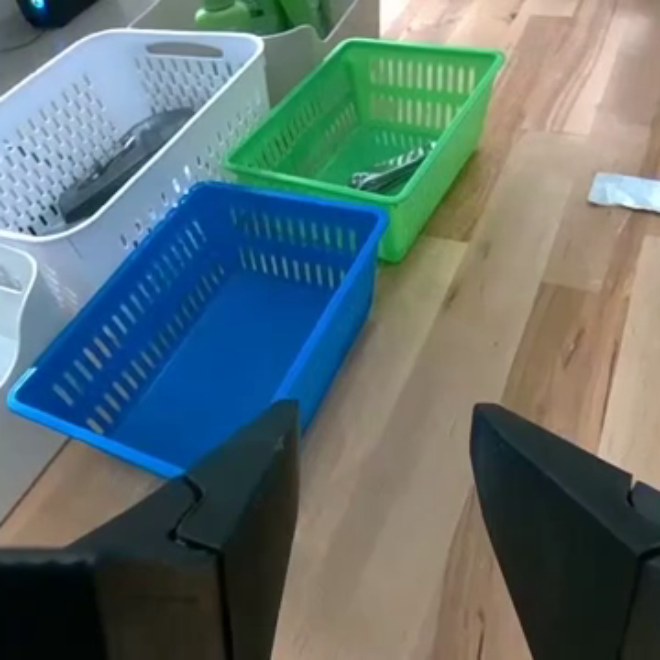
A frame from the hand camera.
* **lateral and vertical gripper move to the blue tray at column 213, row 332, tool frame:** left: 75mm; down: 52mm
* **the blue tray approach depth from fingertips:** 203mm
